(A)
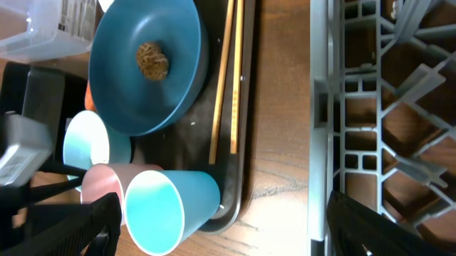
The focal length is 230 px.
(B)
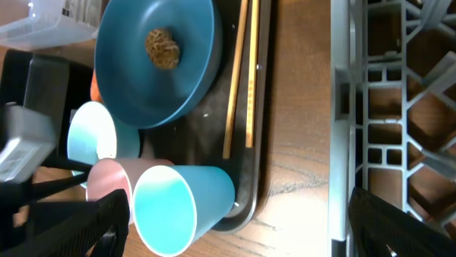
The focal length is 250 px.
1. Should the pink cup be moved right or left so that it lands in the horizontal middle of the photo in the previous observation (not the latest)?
right
